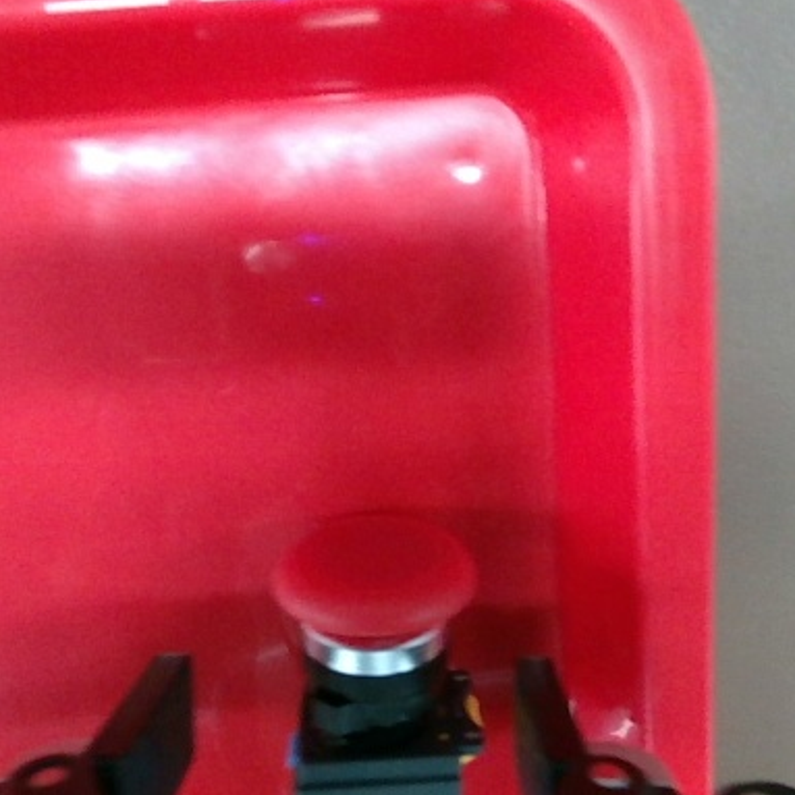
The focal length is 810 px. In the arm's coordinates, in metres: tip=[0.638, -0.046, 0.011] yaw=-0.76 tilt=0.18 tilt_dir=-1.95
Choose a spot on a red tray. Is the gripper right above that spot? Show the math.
Red tray: pixel (162, 243)
Going straight down, the gripper lands at: (352, 692)
Error right in the picture ≈ -0.034 m
Error up in the picture ≈ 0.089 m
Picture right, in the arm's axes = (cos(yaw), sin(yaw)) = (cos(-0.76), sin(-0.76)) = (0.725, -0.689)
Picture up, in the arm's axes = (-sin(yaw), cos(yaw)) = (0.689, 0.725)
Move = error right × picture right + error up × picture up = -0.034 × (0.725, -0.689) + 0.089 × (0.689, 0.725) = (0.037, 0.088) m
New position = tip + move = (0.638, -0.046) + (0.037, 0.088) = (0.675, 0.042) m
Length of the move = √(0.037² + 0.088²) = 0.095 m
Lined up (within 0.02 m)? 0.095 ≥ 0.02, so no
